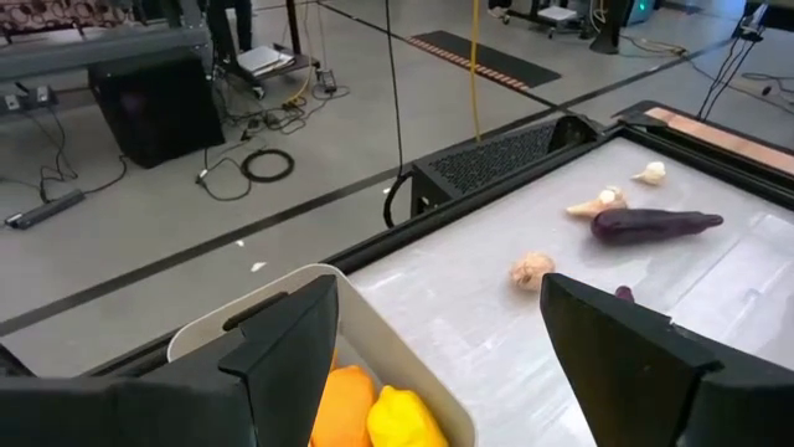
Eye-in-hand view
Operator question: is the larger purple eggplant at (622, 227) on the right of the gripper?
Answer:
Yes.
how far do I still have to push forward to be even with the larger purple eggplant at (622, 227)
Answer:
~34.4 centimetres.
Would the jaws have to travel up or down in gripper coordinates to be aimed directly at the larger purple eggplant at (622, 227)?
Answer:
Down.
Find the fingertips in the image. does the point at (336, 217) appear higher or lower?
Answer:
Higher.
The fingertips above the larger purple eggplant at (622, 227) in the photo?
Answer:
No.
